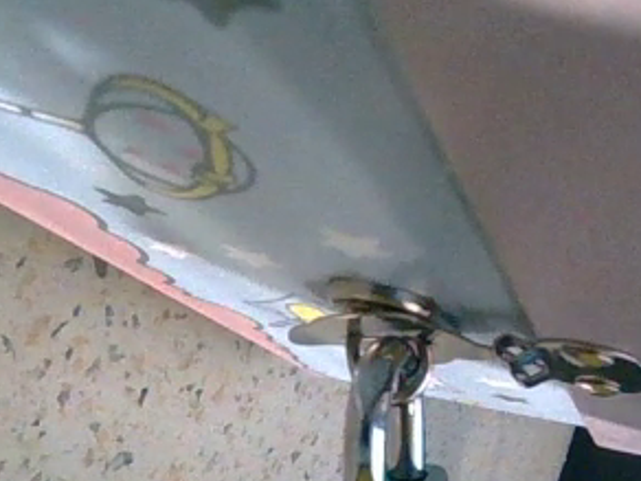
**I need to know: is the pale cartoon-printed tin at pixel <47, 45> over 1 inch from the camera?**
yes

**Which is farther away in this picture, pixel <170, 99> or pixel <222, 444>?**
pixel <222, 444>

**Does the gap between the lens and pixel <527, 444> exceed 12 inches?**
yes

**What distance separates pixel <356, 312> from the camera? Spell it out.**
four inches

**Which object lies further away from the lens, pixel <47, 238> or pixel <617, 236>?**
pixel <47, 238>

